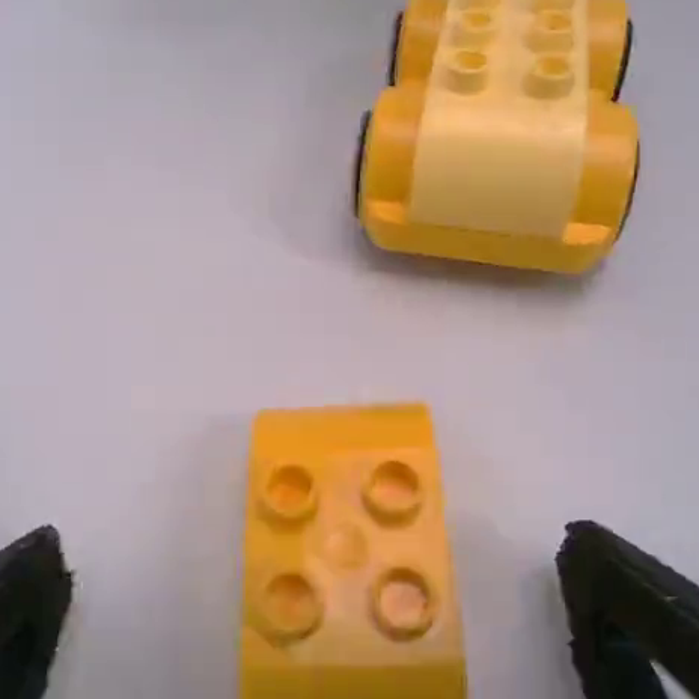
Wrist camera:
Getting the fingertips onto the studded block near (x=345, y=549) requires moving 4 millimetres right, 6 millimetres up and 5 millimetres back.
